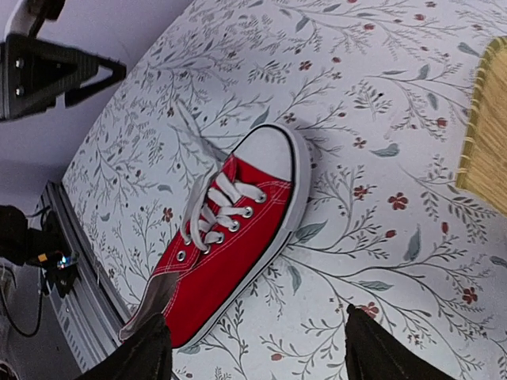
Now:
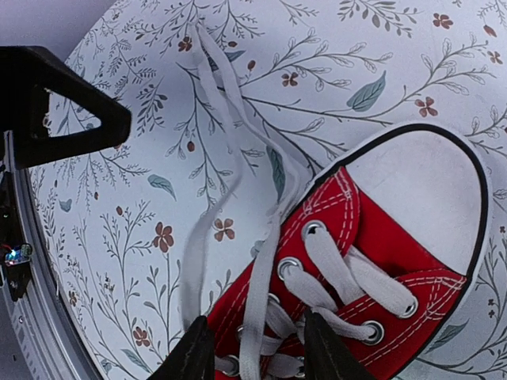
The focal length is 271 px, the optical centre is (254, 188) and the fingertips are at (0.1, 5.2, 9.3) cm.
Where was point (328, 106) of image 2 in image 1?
[240, 131]
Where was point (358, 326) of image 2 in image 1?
[240, 209]
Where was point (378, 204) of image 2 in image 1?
[243, 160]
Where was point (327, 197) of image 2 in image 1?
[225, 164]
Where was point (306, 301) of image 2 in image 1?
[219, 202]
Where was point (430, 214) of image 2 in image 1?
[265, 158]
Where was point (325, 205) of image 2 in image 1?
[224, 166]
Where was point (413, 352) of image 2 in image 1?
[276, 224]
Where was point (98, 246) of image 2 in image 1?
[129, 233]
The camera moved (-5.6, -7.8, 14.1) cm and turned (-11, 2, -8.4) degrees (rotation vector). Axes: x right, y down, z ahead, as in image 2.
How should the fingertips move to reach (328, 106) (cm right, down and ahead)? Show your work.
Match in image 1: (240, 131)
Lens distortion: small
With the camera's turn undone = (240, 131) rotated by (11, -2, 8.4) degrees = (242, 71)
Parallax in x = 242 - 328 = -86 px
Pixels from centre = 242 - 254 = -12 px
Depth = (focal length * move right - pixels from centre * move ahead) / parallax = (271 * (-5.6) - (-12) * 14.1) / (-86) = (-1517.6 - (-169.2)) / (-86) = -1348.4 / (-86) = 15.7 cm
Right of the camera: about 4.5 cm
Down from the camera: about -5.0 cm
Offset = (right, down, depth) - fingertips = (4.5, -5.0, 15.7) - (0.1, 5.2, 9.3) = (4.4, -10.2, 6.4) cm
Between the fingers? no
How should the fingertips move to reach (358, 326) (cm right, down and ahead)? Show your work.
Match in image 1: (240, 209)
Lens distortion: too large to triangulate
Depth by eye: about 8.3 cm
Right of the camera: about 3.7 cm
Down from the camera: about 4.9 cm
Offset = (right, down, depth) - fingertips = (3.7, 4.9, 8.3) - (0.1, 5.2, 9.3) = (3.6, -0.3, -1.0) cm
Between the fingers? maybe
